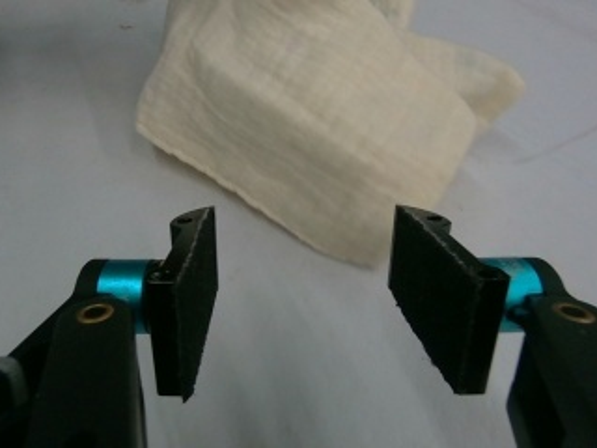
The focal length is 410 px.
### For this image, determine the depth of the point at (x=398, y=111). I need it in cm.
17.0 cm

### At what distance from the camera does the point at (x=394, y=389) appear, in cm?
14.1 cm

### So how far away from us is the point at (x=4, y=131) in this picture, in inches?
8.3 in

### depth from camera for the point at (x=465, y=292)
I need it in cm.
7.6 cm

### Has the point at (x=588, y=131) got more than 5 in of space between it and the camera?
yes

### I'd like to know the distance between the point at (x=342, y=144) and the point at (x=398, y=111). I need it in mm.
28 mm

